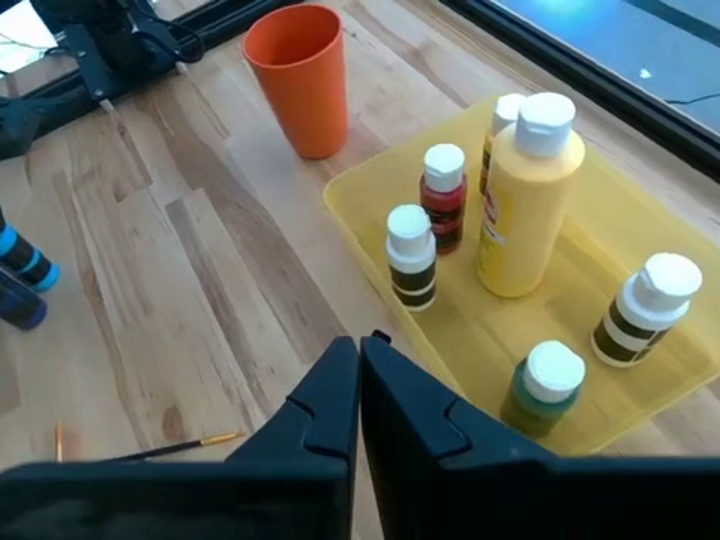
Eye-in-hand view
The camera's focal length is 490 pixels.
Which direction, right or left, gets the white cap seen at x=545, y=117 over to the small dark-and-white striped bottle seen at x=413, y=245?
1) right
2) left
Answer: 2)
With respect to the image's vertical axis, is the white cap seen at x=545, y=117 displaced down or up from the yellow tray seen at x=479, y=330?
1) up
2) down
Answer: 1)
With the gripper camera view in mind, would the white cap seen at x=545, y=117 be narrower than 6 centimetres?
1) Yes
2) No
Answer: 1)
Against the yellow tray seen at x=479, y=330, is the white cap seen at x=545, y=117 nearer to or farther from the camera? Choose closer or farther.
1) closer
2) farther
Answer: 1)
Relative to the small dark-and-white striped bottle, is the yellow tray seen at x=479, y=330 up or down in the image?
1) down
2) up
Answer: 1)
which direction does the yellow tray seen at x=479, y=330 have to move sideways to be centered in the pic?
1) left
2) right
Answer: 1)
